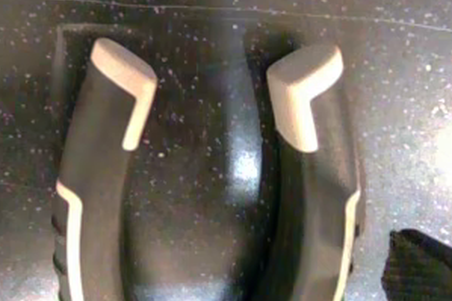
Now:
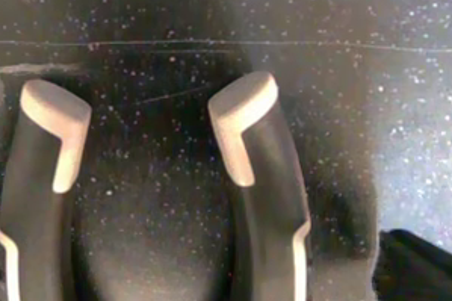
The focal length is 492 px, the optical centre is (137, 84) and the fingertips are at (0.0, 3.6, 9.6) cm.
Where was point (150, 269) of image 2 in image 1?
[193, 231]
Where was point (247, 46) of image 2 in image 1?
[307, 18]
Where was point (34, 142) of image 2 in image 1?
[105, 99]
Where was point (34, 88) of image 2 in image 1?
[105, 45]
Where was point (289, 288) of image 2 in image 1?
[337, 253]
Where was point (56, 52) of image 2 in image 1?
[122, 12]
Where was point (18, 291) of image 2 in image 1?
[79, 243]
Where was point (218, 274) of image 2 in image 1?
[257, 239]
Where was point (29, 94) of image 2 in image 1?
[102, 51]
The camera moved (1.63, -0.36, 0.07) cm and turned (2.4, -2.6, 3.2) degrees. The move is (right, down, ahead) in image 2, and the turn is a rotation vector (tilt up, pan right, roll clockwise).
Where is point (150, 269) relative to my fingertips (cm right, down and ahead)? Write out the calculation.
Same point in image 1: (193, 231)
Lens distortion: small
With the camera's turn undone = (193, 231) rotated by (-2.4, 2.6, -3.2) degrees = (226, 251)
Disparity in x = 226 - 150 = 76 px
Pixels from centre = 226 - 137 = 89 px
Depth = (focal length · move right - pixels from centre · move ahead) / disparity = (492 · 1.63 - 89 · 0.07) / 76 = (801.96 - 6.23) / 76 = 795.73 / 76 = 10.5 cm
Right of the camera = (x - centre x) · depth / focal length = (150 - 137) · 10.5 / 492 = 0.3 cm
Down from the camera = (y - centre y) · depth / focal length = (269 - 84) · 10.5 / 492 = 3.9 cm
From the fingertips = (right, down, depth) - fingertips = (0.3, 3.9, 10.5) - (0.0, 3.6, 9.6) = (0.3, 0.3, 0.9) cm
Between the fingers? maybe
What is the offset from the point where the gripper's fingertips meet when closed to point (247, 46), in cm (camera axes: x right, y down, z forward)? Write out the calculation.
Same point in image 1: (307, 18)
Lens distortion: small
With the camera's turn undone = (307, 18) rotated by (-2.4, 2.6, -3.2) degrees = (328, 28)
Disparity in x = 328 - 247 = 81 px
Pixels from centre = 328 - 137 = 191 px
Depth = (focal length · move right - pixels from centre · move ahead) / disparity = (492 · 1.63 - 191 · 0.07) / 81 = (801.96 - 13.37) / 81 = 788.59 / 81 = 9.7 cm
Right of the camera = (x - centre x) · depth / focal length = (247 - 137) · 9.7 / 492 = 2.2 cm
Down from the camera = (y - centre y) · depth / focal length = (46 - 84) · 9.7 / 492 = -0.7 cm
From the fingertips = (right, down, depth) - fingertips = (2.2, -0.7, 9.7) - (0.0, 3.6, 9.6) = (2.2, -4.3, 0.1) cm
Between the fingers? no
